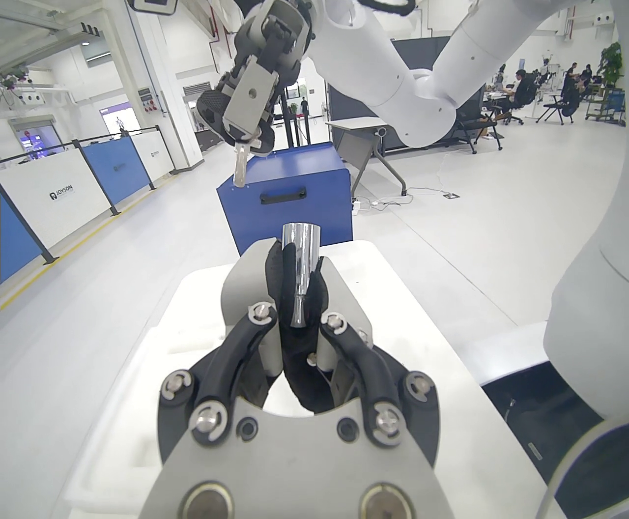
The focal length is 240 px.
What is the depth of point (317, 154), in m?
0.98
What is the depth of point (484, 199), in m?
2.24
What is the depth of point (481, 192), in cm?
236.9
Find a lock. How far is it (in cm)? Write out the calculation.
Position in the image: (301, 254)
Edge pixels: (301, 222), (301, 326)
Size in the image = 326 − 222 = 104 px
Physical size ≈ 5.1 cm
Distance = focal length × physical size ÷ size in the image = 240 × 5.1 ÷ 104 = 11.8 cm
